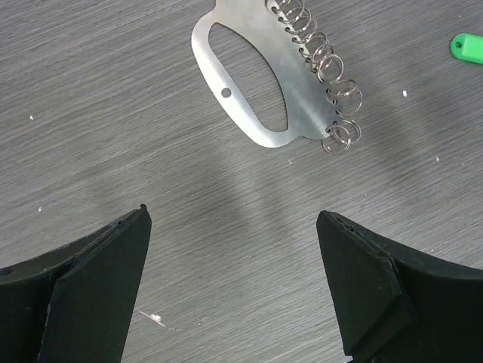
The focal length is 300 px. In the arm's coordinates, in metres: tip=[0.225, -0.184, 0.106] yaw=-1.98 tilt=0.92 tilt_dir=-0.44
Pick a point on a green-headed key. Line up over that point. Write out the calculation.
Green-headed key: pixel (466, 45)
Where the gripper would land: (231, 209)
Offset right in the picture ≈ 0.198 m
Offset up in the picture ≈ 0.138 m
Picture right, in the arm's axes = (cos(yaw), sin(yaw)) = (cos(-1.98), sin(-1.98)) = (-0.398, -0.917)
Picture up, in the arm's axes = (-sin(yaw), cos(yaw)) = (0.917, -0.398)
Move = offset right × picture right + offset up × picture up = 0.198 × (-0.398, -0.917) + 0.138 × (0.917, -0.398) = (0.048, -0.236) m
New position = tip + move = (0.225, -0.184) + (0.048, -0.236) = (0.273, -0.420) m
Length of the move = √(0.048² + (-0.236)²) = 0.241 m
Lined up before moving (within 0.02 m)? 0.241 ≥ 0.02, so no
